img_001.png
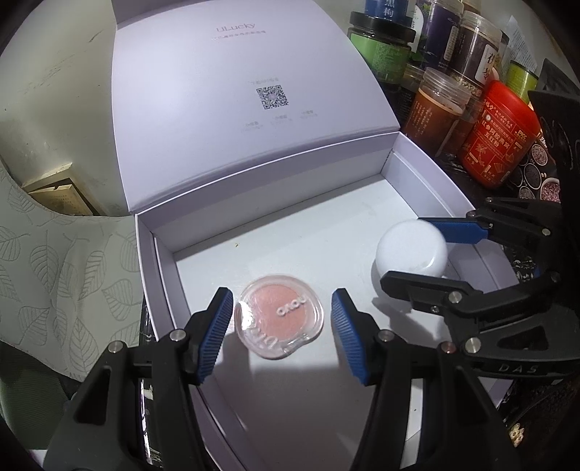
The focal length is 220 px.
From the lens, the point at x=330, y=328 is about 0.14 m away.
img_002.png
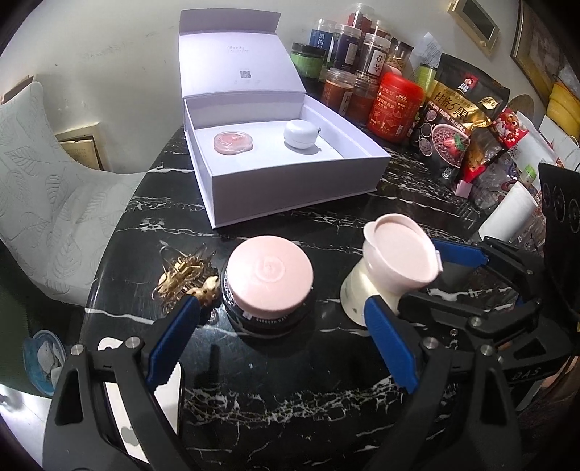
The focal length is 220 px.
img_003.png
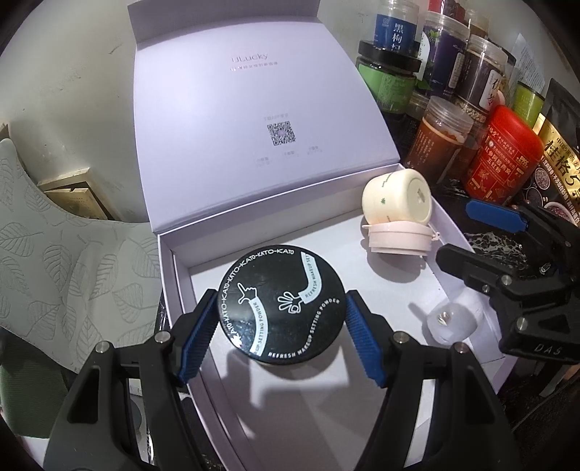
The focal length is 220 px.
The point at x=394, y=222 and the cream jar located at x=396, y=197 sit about 0.02 m from each other.
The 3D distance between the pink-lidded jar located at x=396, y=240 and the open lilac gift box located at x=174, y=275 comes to 0.17 m.
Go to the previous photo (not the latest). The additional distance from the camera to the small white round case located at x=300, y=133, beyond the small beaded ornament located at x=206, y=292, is 0.15 m.
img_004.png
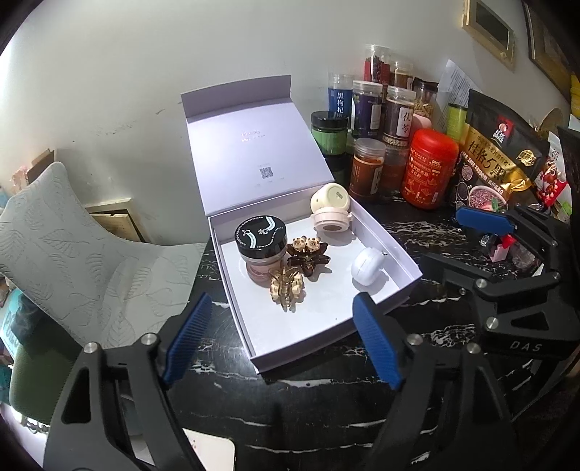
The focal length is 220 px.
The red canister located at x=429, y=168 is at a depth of 0.35 m.
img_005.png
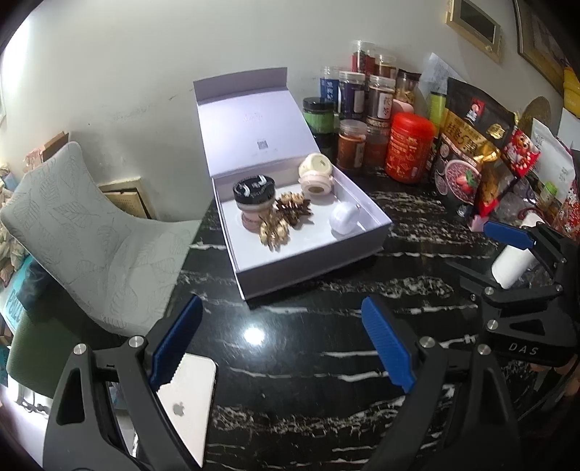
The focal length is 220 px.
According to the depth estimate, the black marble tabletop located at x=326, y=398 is 0.19 m from the camera.
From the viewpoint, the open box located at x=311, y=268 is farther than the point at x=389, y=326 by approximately 0.21 m.
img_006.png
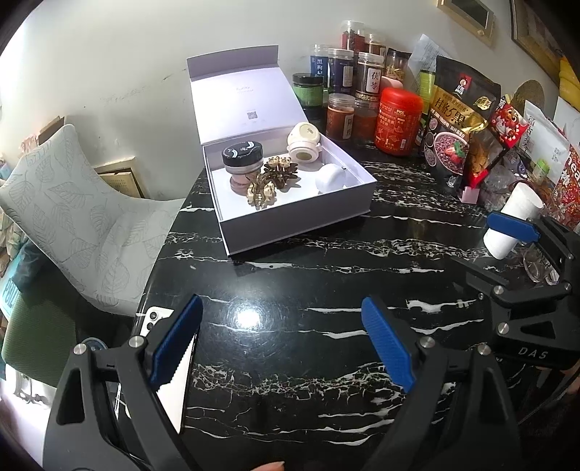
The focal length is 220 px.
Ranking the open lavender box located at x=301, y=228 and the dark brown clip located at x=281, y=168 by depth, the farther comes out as the dark brown clip.
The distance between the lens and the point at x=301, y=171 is 0.41 m.
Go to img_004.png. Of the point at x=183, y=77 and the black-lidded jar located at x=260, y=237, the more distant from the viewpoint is the point at x=183, y=77.
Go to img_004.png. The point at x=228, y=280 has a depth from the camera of 0.30 m.
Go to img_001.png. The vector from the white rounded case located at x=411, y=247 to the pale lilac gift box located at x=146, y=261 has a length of 0.16 m.
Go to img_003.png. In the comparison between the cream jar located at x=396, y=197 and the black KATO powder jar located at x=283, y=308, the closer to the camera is the black KATO powder jar.
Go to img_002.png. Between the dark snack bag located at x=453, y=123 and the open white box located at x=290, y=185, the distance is 0.40 m.
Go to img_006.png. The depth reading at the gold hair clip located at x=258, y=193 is 0.34 m.
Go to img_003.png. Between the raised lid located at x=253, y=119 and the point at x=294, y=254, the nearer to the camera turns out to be the point at x=294, y=254.
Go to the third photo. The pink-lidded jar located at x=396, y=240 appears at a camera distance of 0.15 m.
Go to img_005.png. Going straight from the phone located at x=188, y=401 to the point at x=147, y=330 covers 0.46 m.
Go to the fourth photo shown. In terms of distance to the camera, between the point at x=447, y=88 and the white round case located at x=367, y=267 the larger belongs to the point at x=447, y=88.
